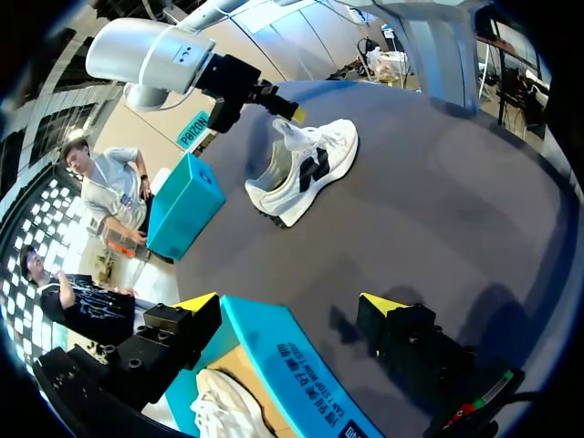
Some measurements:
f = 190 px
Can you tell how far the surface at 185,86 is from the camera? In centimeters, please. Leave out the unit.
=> 17.7
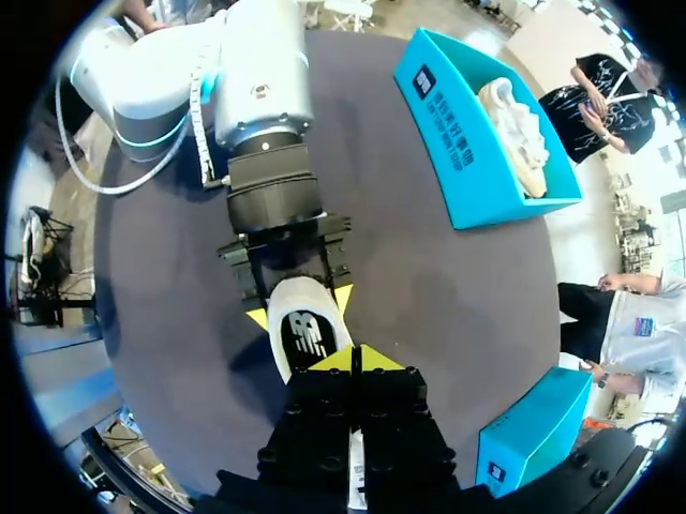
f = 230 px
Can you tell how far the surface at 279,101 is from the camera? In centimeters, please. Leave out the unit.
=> 13.9
